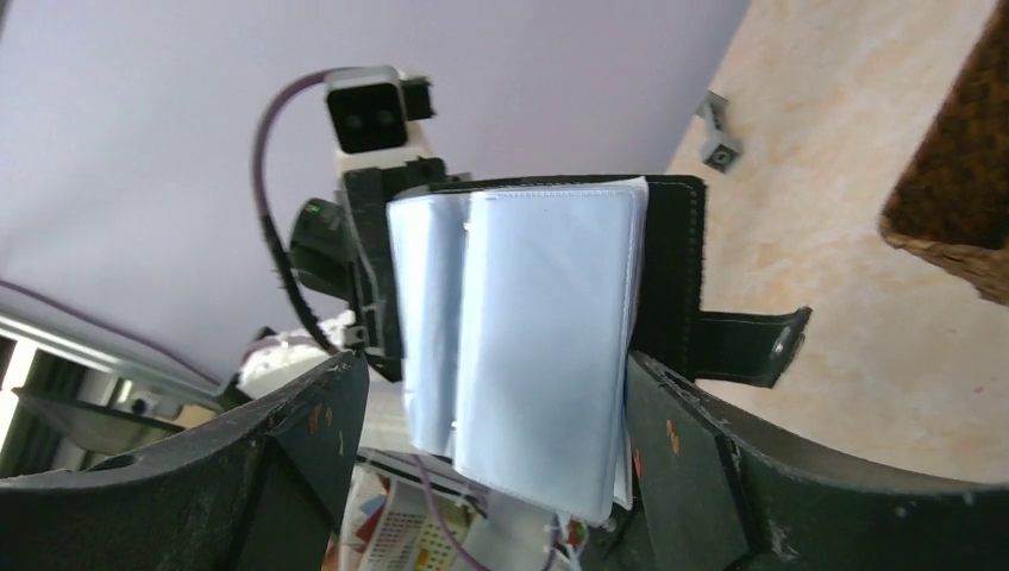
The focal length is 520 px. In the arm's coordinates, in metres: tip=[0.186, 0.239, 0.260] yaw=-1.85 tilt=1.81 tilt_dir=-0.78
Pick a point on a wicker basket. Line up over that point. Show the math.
Wicker basket: pixel (944, 220)
Going straight down, the gripper lands at: (536, 380)
Error right in the picture ~ 0.122 m
Error up in the picture ~ 0.121 m
Picture right, in the arm's axes = (cos(yaw), sin(yaw)) = (cos(-1.85), sin(-1.85)) = (-0.276, -0.961)
Picture up, in the arm's axes = (-sin(yaw), cos(yaw)) = (0.961, -0.276)
Move = error right * picture right + error up * picture up = 0.122 * (-0.276, -0.961) + 0.121 * (0.961, -0.276) = (0.083, -0.151) m
Goal = tip + move = (0.186, 0.239) + (0.083, -0.151) = (0.269, 0.088) m
Distance to move = sqrt(0.083**2 + (-0.151)**2) = 0.172 m
Already lined up (within 0.02 m)? 0.172 >= 0.02, so no
